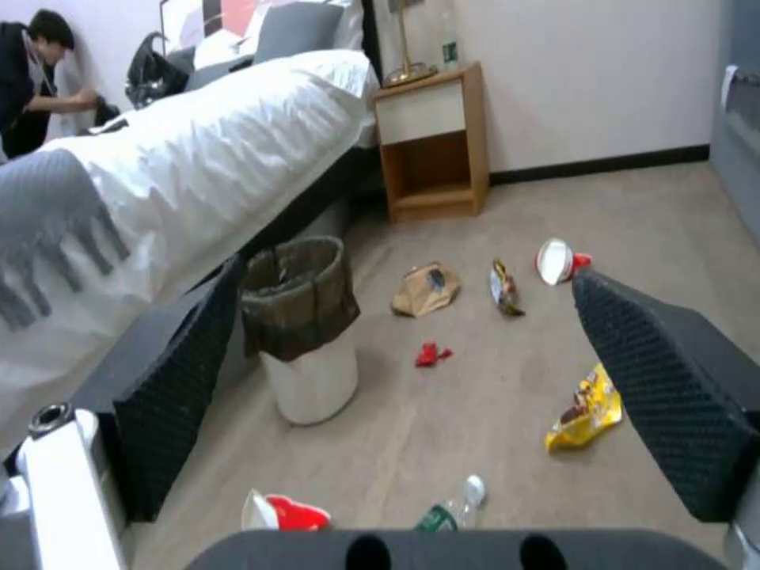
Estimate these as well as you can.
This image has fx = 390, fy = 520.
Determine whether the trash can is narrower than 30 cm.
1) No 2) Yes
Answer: 2)
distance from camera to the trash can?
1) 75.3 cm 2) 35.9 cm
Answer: 1)
